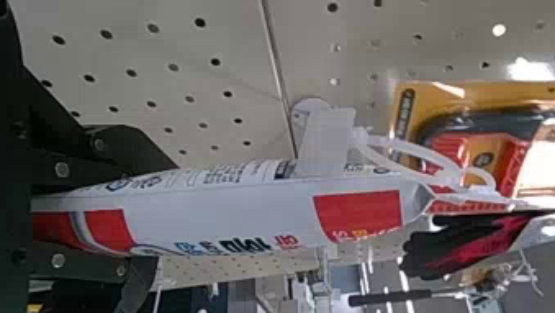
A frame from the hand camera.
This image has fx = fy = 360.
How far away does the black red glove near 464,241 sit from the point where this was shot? 15.4 inches
